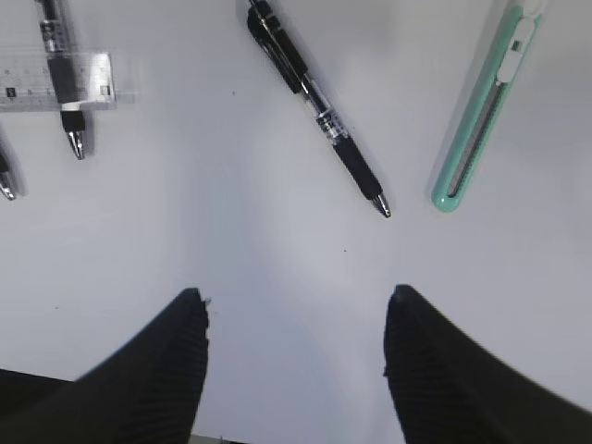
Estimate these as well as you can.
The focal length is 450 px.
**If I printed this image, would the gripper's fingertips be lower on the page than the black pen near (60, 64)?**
yes

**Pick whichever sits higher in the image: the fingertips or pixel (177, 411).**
the fingertips

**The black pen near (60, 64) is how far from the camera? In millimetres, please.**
243 mm

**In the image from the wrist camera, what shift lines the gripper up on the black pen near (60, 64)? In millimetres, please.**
left: 120 mm, up: 41 mm

